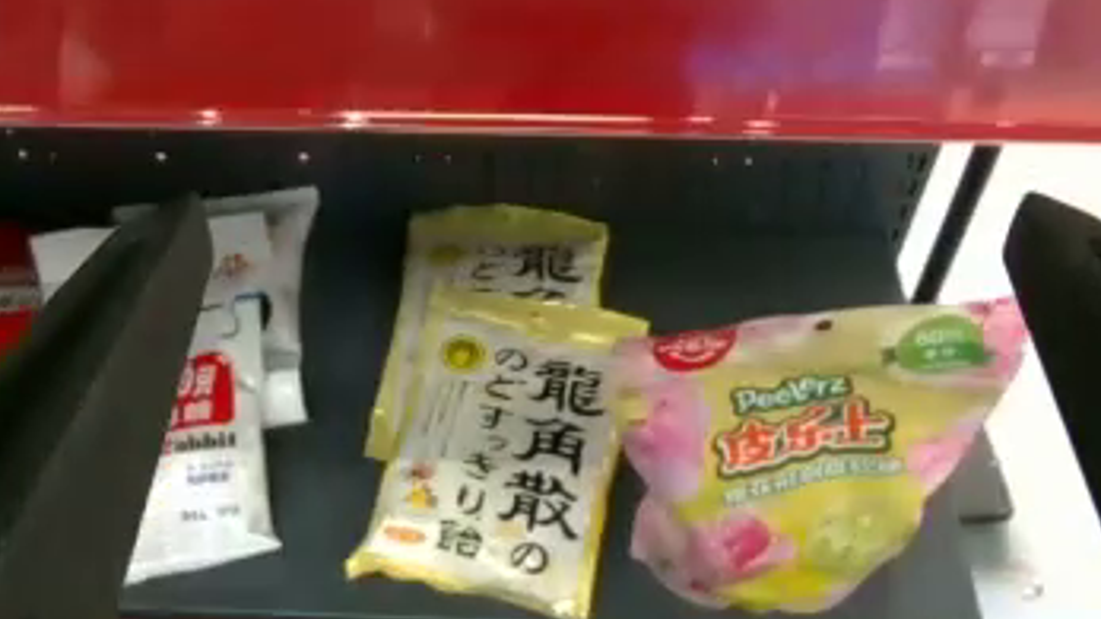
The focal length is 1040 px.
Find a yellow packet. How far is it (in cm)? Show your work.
Pixel: (502, 442)
Endpoints: (467, 592), (533, 301)
Apparent size = √((533 − 467)² + (592 − 301)²) = 298 px
Real size ≈ 18.0 cm
Distance = focal length × real size ÷ apparent size = 1040 × 18.0 ÷ 298 = 62.8 cm
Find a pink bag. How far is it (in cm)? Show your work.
Pixel: (829, 458)
Endpoints: (642, 480), (973, 446)
Apparent size = √((973 − 642)² + (480 − 446)²) = 333 px
Real size ≈ 15.5 cm
Distance = focal length × real size ÷ apparent size = 1040 × 15.5 ÷ 333 = 48.4 cm
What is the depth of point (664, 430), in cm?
46.2
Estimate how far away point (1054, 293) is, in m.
0.118
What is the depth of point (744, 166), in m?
0.698
